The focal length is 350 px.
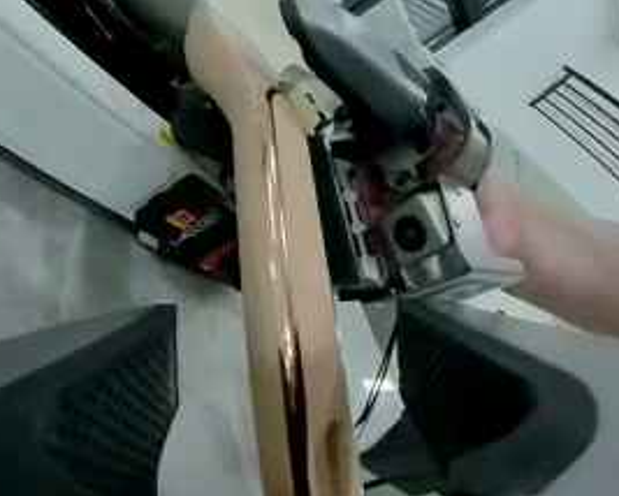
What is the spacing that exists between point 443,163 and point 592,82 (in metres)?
4.476

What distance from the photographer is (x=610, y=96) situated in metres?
2.827

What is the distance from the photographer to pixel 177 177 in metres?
0.192

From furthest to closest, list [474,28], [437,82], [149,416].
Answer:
[474,28] > [437,82] > [149,416]

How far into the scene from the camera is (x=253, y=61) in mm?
109

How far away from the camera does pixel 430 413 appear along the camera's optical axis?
0.291 feet

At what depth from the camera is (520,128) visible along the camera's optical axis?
11.120ft

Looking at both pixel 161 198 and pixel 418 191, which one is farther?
pixel 161 198

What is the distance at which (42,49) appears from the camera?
11.1 centimetres

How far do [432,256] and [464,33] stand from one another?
3.612 metres

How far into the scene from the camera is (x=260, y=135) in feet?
0.337

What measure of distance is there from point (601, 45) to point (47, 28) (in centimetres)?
517.7

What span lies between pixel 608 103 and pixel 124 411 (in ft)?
14.860

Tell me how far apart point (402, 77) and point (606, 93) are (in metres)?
4.397

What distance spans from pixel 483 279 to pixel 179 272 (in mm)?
201

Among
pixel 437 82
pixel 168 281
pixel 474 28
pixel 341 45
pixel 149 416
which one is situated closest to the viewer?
pixel 149 416

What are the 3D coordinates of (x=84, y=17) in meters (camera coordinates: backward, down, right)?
(-0.157, -0.132, -0.139)

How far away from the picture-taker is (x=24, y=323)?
0.137 m

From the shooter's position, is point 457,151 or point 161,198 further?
point 161,198

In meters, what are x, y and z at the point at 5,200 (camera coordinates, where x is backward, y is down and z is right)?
(-0.148, -0.015, -0.157)

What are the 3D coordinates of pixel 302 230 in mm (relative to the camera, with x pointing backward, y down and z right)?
(-105, -5, -2)

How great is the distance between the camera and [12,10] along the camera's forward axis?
95 millimetres

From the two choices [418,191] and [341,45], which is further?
[418,191]
